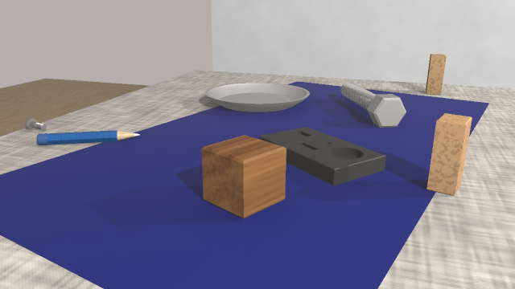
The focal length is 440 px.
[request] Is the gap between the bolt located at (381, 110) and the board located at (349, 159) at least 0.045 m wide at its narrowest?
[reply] Yep.
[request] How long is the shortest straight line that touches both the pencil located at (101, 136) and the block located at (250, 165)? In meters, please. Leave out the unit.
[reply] 0.142
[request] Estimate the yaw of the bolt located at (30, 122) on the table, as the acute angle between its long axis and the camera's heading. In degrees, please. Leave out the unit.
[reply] 58
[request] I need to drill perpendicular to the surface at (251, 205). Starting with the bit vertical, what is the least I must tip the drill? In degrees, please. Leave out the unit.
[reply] 90
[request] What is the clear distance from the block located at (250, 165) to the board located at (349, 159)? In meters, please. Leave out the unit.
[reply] 0.044
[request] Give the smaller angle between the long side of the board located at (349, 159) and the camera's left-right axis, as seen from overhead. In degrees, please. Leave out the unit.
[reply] 56
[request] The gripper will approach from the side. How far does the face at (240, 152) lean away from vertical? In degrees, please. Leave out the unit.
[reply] 90
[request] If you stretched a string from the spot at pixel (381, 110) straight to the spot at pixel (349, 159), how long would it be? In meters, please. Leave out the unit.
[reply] 0.139
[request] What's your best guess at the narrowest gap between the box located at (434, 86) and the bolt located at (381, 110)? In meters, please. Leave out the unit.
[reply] 0.120
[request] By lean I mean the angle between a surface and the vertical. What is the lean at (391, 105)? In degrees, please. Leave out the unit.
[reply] 0
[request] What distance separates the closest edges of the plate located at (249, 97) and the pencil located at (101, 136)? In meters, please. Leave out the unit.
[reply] 0.124
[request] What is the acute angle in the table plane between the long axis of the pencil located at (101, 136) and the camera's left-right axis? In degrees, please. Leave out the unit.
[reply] 11
